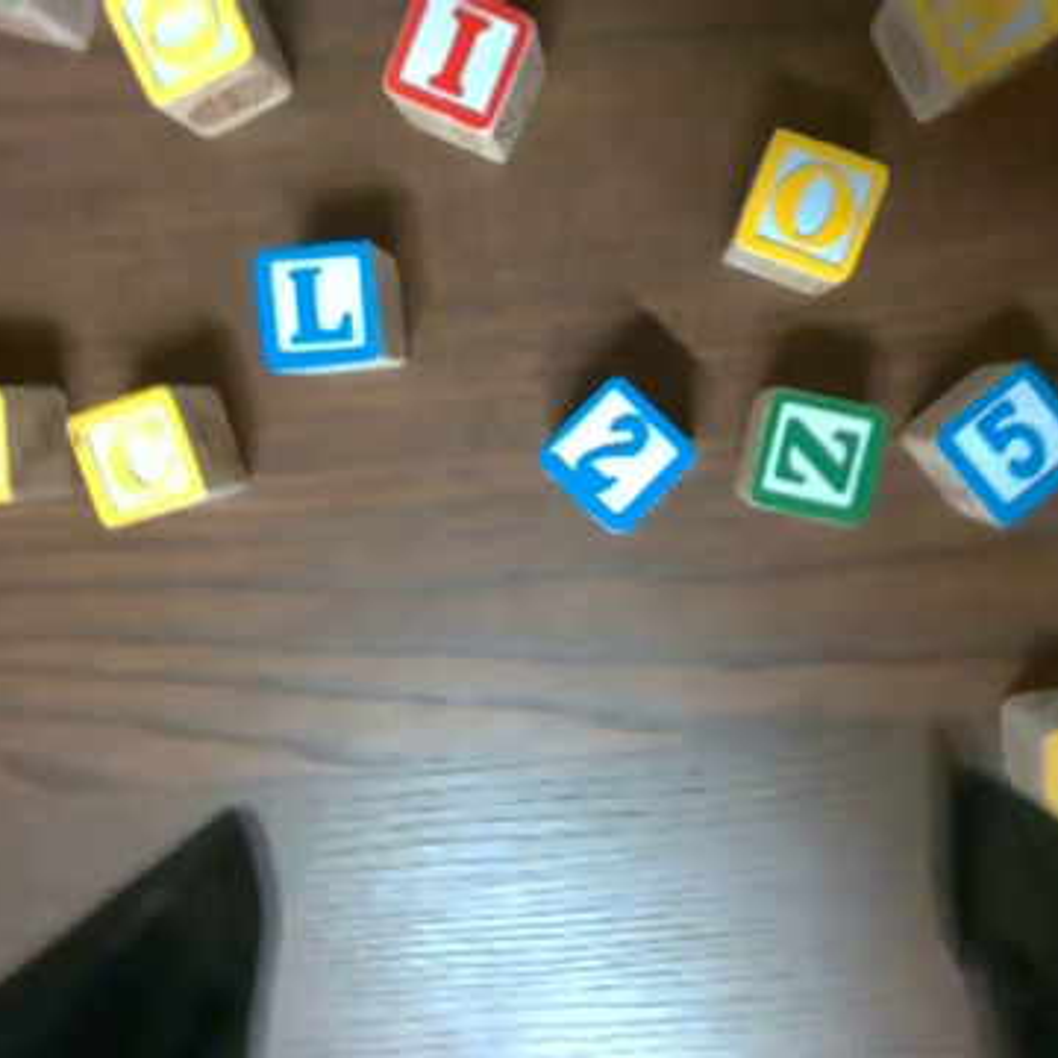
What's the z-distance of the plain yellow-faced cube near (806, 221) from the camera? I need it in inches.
It's 9.1 in away.

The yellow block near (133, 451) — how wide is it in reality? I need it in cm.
Something like 3.0 cm.

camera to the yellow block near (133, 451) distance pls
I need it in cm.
Depth: 24.5 cm.

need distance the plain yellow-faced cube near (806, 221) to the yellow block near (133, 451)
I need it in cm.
Just about 17.9 cm.

